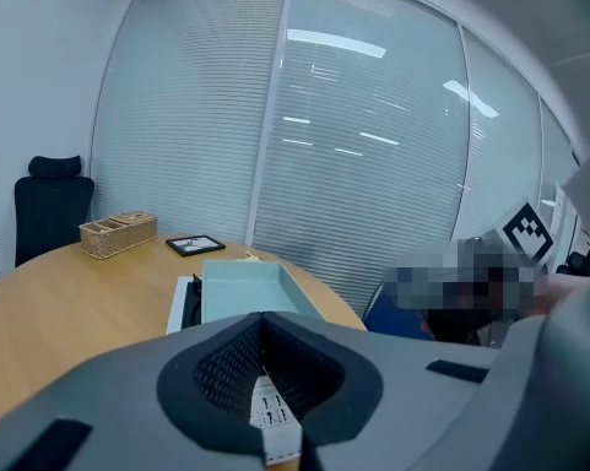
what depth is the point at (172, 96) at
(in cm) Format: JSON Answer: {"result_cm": 62.4}
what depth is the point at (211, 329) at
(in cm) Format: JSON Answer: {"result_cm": 8.1}
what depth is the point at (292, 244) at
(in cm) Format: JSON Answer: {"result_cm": 85.8}
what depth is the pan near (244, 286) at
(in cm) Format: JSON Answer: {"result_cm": 33.2}
